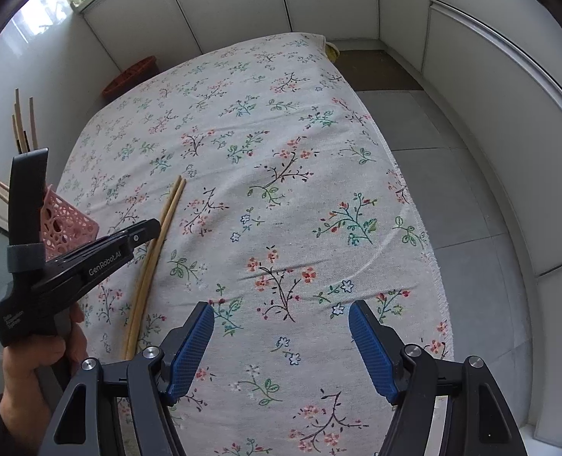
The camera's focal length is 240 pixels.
Prompt: Compute the norm of the vector from the spot at pixel (269, 274) to the spot at pixel (216, 423). Answer in cm. A rough figure will do.
Response: 13 cm

Prompt: I want to know how far the spot at pixel (213, 427) is from the camera. Answer in cm. A rough figure will do.
Response: 13 cm

Prompt: From where this photo was taken, how far away is the spot at pixel (421, 291), in cm? A rough figure will do.
Response: 15 cm

Prompt: I'd like the distance from the camera to the spot at pixel (375, 195). Answer in cm. A rough figure will do.
Response: 19 cm

